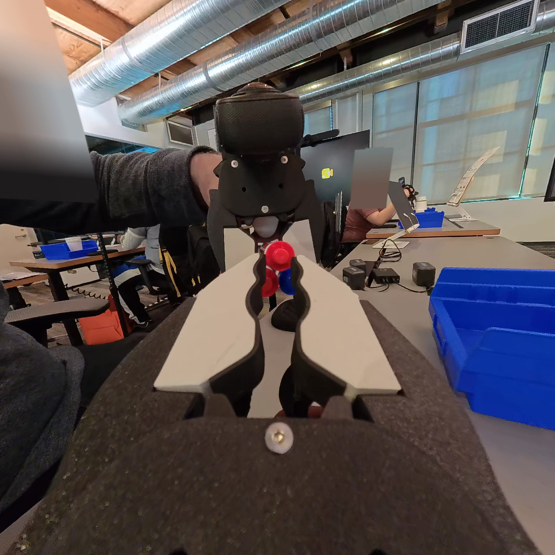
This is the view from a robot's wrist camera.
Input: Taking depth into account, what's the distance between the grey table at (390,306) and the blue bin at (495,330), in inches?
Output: 12.0 in
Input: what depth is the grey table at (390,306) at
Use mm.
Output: 496 mm
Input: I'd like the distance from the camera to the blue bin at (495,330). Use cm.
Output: 19.8 cm
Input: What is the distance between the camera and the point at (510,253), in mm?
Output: 974 mm
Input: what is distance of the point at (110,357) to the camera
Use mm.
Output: 434 mm
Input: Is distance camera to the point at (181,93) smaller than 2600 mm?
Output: no
